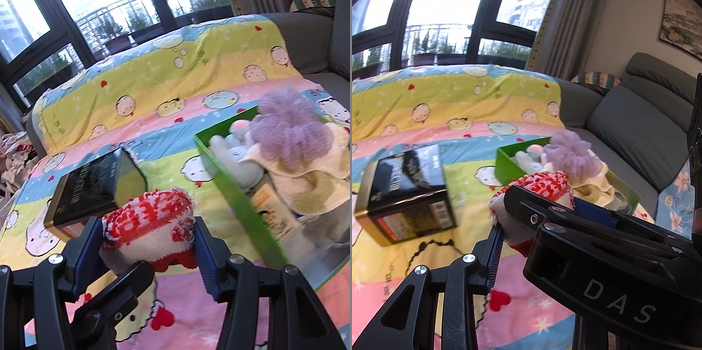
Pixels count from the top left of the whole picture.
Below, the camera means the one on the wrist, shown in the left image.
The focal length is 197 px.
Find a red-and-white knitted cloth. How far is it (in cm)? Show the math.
Pixel: (146, 215)
Endpoints: (144, 192), (149, 263)
Apparent size = sqrt((149 - 144)^2 + (263 - 192)^2) = 71 px
True size: about 4.0 cm
Depth = focal length * true size / apparent size = 197 * 4.0 / 71 = 11.1 cm
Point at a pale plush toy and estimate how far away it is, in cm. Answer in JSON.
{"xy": [238, 158], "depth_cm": 21.8}
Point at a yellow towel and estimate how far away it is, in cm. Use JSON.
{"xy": [315, 177], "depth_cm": 15.7}
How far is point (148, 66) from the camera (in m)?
0.548
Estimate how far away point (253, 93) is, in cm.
42.7
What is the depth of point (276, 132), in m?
0.179
